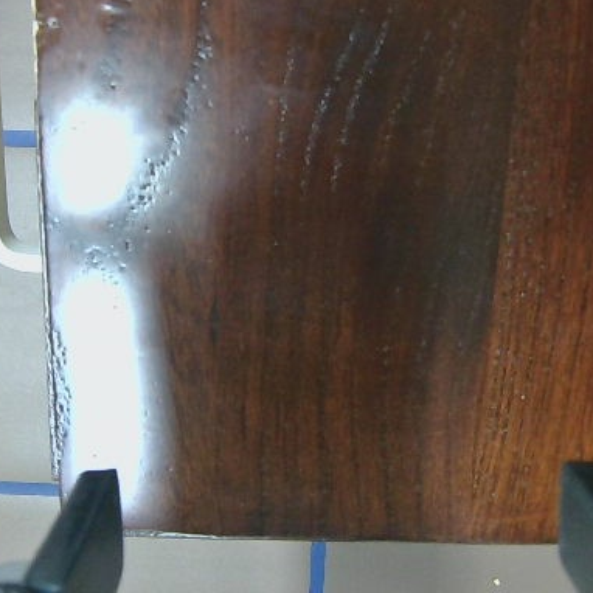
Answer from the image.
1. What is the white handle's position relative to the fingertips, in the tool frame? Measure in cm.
Looks like 11.7 centimeters left, 3.3 centimeters up and 12.2 centimeters forward.
